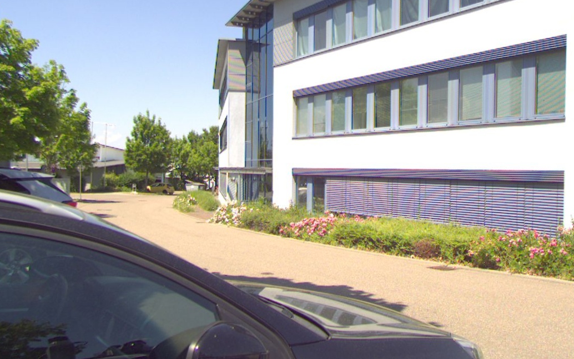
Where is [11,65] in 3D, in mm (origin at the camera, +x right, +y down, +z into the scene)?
(-11181, -4441, 22487)

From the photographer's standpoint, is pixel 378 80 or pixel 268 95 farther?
pixel 268 95

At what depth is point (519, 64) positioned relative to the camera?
580 inches

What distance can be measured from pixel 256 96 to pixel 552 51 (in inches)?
834

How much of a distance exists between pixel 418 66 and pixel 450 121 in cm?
210

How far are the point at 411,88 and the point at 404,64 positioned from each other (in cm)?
78

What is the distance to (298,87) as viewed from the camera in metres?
23.3

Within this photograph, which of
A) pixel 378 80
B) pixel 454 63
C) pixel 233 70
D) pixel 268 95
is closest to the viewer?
pixel 454 63

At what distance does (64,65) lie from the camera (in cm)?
3969

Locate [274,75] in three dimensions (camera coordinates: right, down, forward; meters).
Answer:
(-0.54, -4.51, 24.87)

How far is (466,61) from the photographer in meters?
15.9

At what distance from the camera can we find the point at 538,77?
14221mm

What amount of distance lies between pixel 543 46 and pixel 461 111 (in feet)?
10.1

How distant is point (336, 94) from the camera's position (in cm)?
2133

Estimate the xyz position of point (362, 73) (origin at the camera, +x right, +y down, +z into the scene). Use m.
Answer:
(2.71, -3.65, 19.80)

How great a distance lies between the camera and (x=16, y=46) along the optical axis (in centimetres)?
2278

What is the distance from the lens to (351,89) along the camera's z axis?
20.6 m

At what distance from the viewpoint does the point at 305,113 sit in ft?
75.4

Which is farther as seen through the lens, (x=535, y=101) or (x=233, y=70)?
(x=233, y=70)

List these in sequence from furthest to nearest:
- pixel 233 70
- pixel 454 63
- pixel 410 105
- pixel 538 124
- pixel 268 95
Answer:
pixel 233 70 > pixel 268 95 > pixel 410 105 > pixel 454 63 > pixel 538 124

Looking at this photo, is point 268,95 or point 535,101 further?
point 268,95

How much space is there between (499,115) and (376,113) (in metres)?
6.71

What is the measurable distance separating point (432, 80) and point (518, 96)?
3.07 metres
